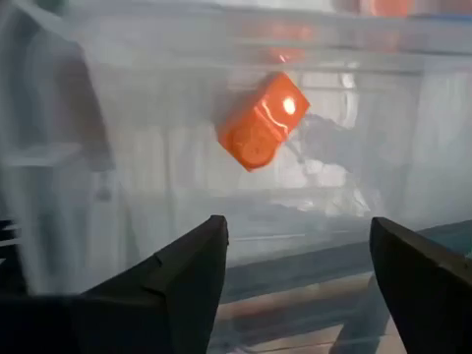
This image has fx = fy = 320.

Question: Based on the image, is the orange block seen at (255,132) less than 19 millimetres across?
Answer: No.

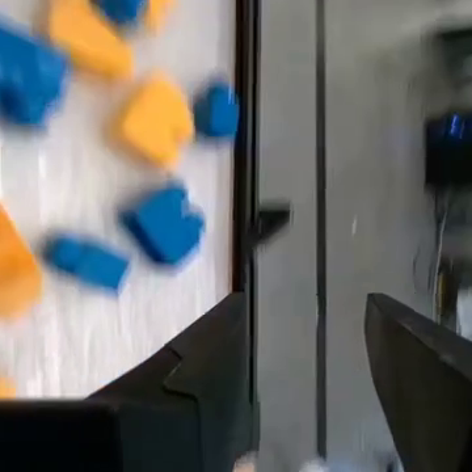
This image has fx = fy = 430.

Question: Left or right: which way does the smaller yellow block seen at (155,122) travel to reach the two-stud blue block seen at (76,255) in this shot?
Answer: Left.

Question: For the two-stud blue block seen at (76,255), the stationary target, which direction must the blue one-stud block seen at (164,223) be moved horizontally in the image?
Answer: Left.

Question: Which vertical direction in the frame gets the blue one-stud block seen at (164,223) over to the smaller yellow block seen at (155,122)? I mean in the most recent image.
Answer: Up.

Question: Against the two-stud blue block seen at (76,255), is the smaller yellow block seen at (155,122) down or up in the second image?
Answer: Up.

